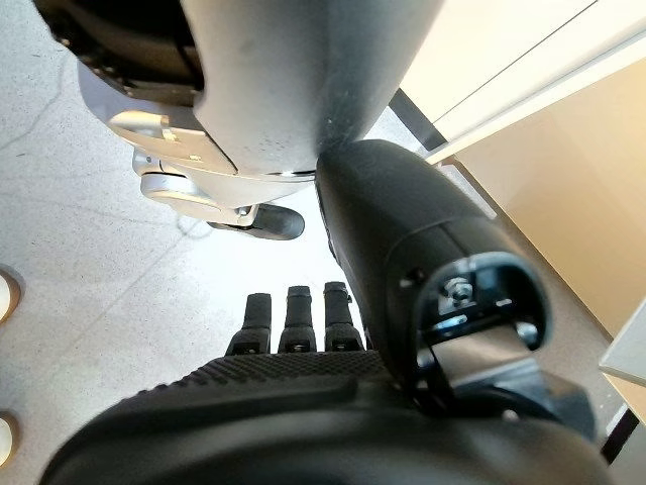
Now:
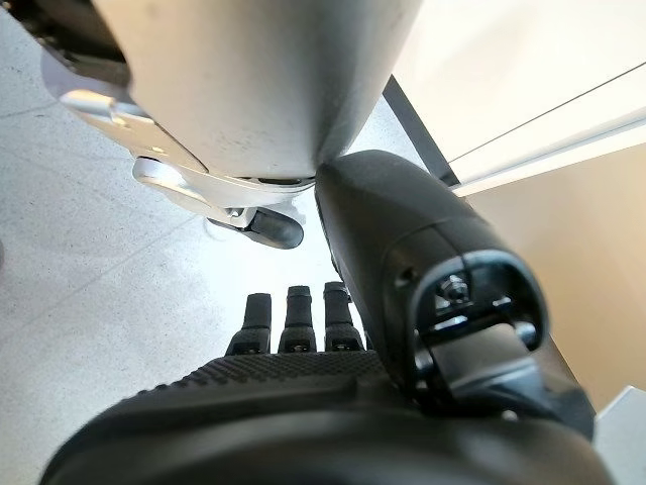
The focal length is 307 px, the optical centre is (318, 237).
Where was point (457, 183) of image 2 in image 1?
[444, 142]
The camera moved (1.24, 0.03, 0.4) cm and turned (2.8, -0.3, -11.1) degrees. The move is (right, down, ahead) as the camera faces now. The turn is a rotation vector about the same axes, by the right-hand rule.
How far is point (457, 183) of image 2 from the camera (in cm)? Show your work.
In image 1: (444, 142)
Lens distortion: small
Corrected for the turn = (444, 142) rotated by (-2.8, 0.3, 11.1) degrees = (459, 184)
Disparity in x = 459 − 457 = 2 px, too small to triangulate
Estimated depth ≈ 72.7 cm
